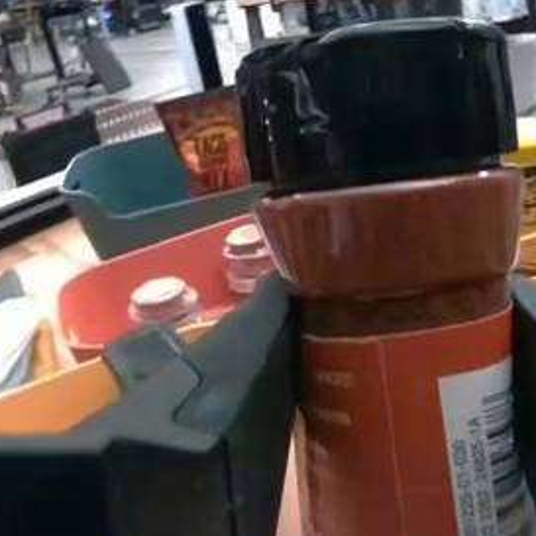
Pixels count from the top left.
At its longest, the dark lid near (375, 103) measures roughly 1.5 in.
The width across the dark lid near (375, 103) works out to 0.8 in.
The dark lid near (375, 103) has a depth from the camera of 3.3 in.
